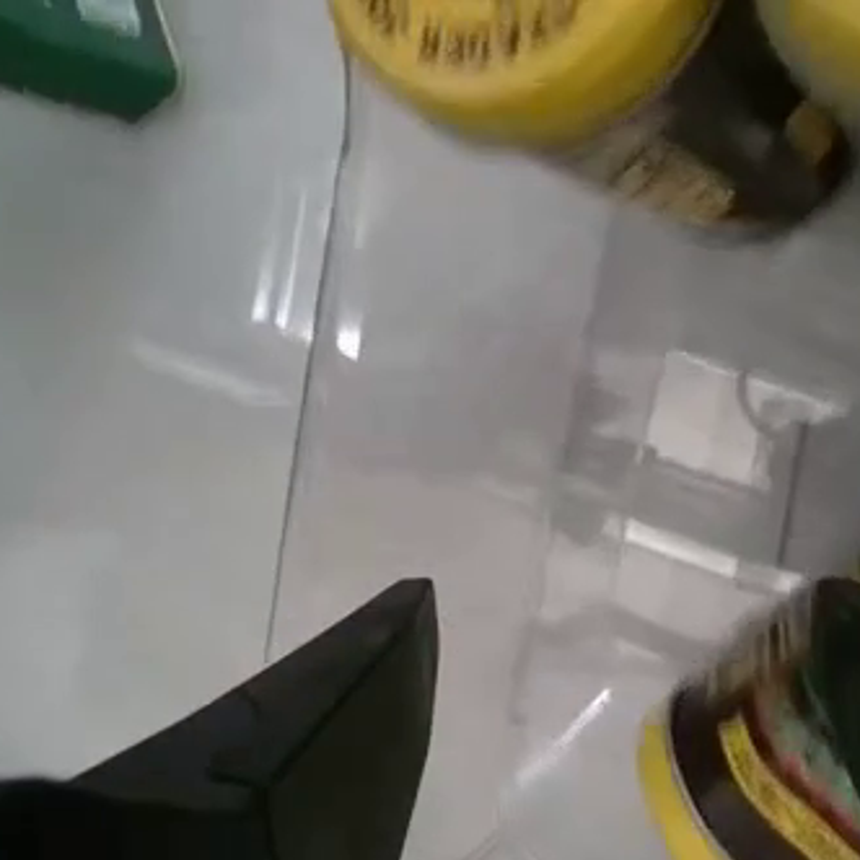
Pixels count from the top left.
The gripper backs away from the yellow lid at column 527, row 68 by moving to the right.
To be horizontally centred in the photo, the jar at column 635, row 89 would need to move left.
